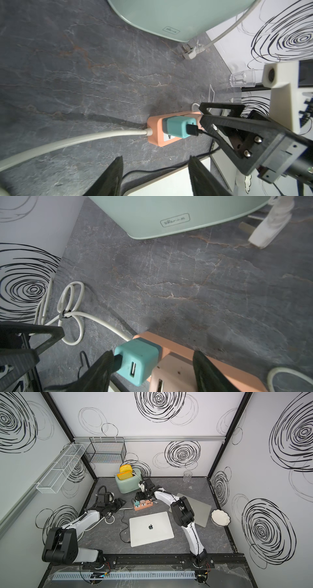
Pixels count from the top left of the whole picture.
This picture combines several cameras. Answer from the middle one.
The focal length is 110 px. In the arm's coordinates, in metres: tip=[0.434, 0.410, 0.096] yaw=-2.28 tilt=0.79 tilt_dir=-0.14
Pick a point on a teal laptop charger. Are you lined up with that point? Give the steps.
Teal laptop charger: at (140, 359)
Spot straight below the gripper: (179, 339)
Gap right in the image ≈ -0.013 m
Gap up in the image ≈ -0.005 m
Image right, in the arm's axes = (cos(yaw), sin(yaw)) = (cos(-2.28), sin(-2.28)) = (-0.651, -0.759)
Image up, in the arm's axes = (-sin(yaw), cos(yaw)) = (0.759, -0.651)
Move = gap right × image right + gap up × image up = -0.013 × (-0.651, -0.759) + (-0.005) × (0.759, -0.651) = (0.005, 0.013) m
New position = tip + move = (0.434, 0.410) + (0.005, 0.013) = (0.439, 0.423) m
Distance to move = √(0.005² + 0.013²) = 0.014 m
Lined up (within 0.02 m)? 0.014 < 0.02, so yes
